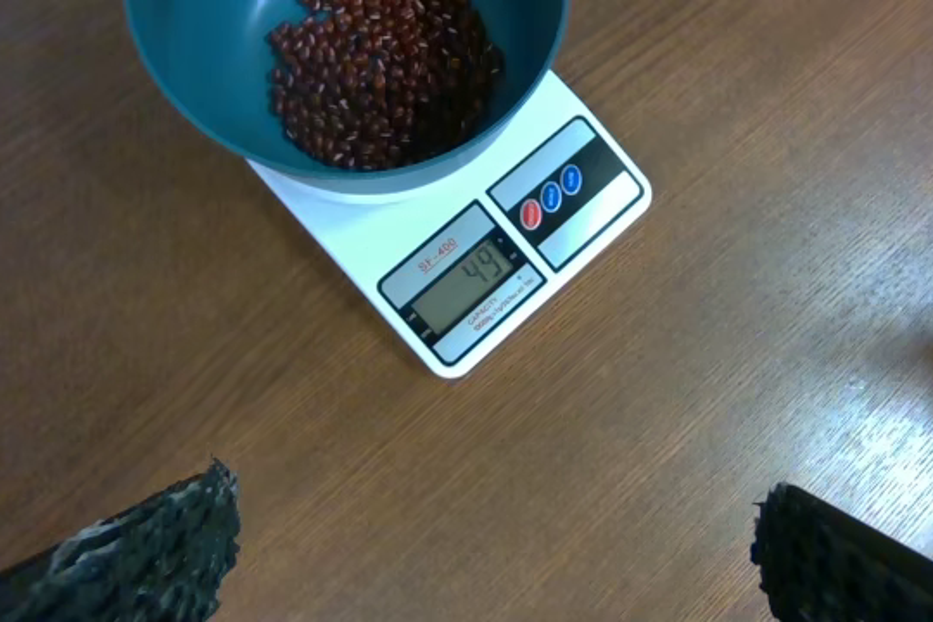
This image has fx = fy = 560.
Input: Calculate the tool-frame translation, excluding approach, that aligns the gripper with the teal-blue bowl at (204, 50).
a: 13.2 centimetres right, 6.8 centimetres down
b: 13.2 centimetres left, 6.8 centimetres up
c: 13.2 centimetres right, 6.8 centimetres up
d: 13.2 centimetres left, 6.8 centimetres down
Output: b
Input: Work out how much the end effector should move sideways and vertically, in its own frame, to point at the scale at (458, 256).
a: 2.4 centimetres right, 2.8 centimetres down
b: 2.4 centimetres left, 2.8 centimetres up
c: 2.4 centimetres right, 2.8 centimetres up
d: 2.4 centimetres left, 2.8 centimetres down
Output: d
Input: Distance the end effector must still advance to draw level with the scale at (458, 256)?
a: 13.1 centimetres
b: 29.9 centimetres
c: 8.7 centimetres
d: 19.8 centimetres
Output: d
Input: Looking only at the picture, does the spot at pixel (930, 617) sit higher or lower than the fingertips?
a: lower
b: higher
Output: a
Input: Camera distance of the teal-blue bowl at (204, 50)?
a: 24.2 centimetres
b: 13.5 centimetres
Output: a
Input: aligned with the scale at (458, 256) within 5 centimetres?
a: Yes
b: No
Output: a
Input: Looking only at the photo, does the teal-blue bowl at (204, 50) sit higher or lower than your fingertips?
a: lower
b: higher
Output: b
